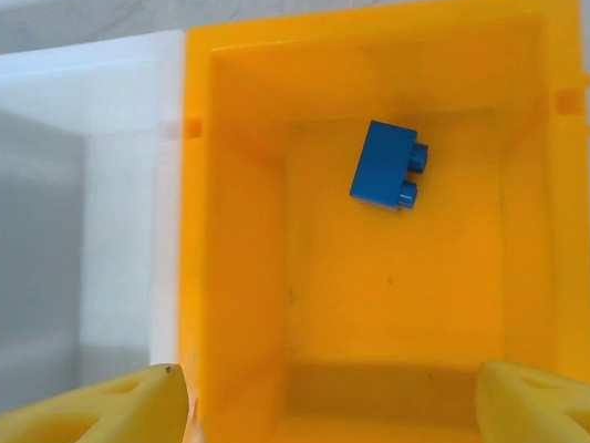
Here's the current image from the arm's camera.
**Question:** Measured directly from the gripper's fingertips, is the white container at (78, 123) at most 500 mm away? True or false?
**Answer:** true

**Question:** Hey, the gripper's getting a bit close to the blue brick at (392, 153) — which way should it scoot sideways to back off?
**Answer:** left

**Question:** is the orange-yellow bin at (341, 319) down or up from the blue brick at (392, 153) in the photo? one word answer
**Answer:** down

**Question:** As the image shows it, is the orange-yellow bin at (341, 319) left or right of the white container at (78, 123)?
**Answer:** right

